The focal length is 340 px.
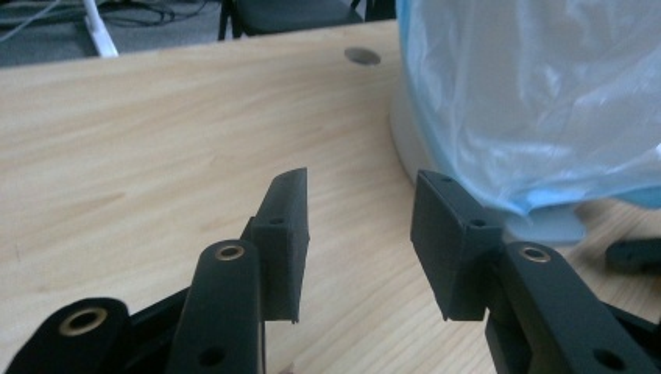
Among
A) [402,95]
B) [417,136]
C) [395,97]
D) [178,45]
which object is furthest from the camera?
[178,45]

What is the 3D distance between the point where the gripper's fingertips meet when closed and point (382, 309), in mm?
124

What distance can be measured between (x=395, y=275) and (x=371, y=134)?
5.92 inches

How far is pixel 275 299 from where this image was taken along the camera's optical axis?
3.18 inches

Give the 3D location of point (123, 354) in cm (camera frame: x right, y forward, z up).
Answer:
(-3.4, 5.5, -2.7)

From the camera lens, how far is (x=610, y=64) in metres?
0.155

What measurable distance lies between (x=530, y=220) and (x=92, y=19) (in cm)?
175.0

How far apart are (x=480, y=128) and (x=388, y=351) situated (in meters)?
0.143

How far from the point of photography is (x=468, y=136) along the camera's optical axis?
0.207 meters

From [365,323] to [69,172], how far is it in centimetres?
23.3

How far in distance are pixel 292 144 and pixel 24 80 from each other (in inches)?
9.72

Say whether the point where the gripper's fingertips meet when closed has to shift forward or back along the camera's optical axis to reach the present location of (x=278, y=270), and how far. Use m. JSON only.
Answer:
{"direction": "back", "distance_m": 0.035}

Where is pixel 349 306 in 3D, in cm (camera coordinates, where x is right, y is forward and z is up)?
(1.2, 21.2, -7.4)

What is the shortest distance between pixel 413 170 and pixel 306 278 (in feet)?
0.419

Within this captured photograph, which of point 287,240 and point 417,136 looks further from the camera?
point 417,136

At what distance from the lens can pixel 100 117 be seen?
285 mm

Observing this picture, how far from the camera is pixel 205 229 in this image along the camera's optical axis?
0.230 m

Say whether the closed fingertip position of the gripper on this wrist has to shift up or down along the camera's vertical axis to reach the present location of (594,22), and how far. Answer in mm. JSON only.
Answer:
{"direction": "up", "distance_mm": 79}

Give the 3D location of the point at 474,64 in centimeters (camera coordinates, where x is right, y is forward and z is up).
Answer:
(7.8, 18.2, 6.6)

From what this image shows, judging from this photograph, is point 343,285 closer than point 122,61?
Yes

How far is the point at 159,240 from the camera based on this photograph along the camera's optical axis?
0.219 meters

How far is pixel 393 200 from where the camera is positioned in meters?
0.279

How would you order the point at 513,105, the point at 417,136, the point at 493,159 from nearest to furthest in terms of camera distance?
the point at 513,105, the point at 493,159, the point at 417,136

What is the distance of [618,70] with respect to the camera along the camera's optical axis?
15.6cm

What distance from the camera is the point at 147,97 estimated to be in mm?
314

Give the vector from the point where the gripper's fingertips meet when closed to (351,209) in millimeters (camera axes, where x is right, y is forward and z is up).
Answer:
(7, 151, -10)

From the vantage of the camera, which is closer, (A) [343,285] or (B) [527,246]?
(B) [527,246]
